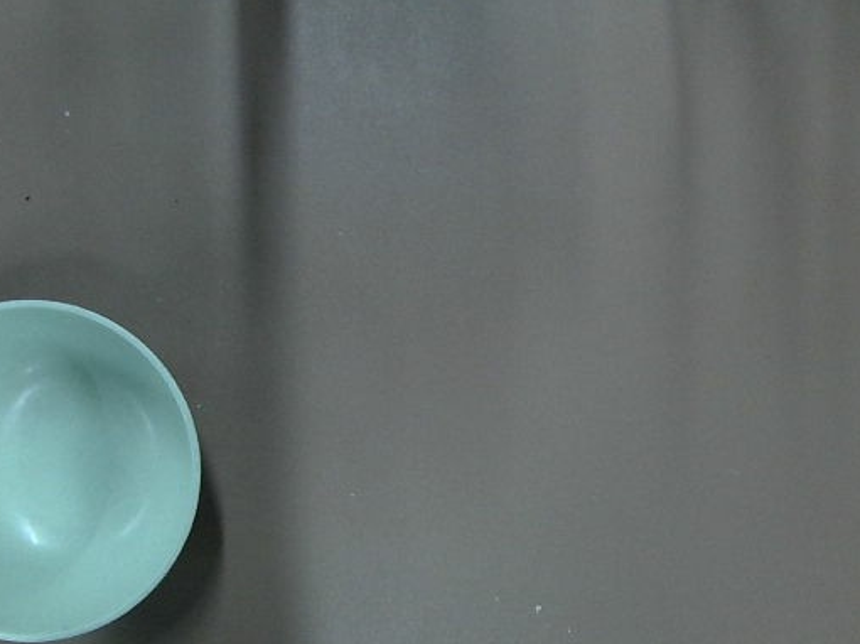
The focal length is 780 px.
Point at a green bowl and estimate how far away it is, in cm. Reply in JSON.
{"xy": [31, 469], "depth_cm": 36.2}
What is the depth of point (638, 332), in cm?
36.2
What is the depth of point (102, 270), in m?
0.365
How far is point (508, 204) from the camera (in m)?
0.362
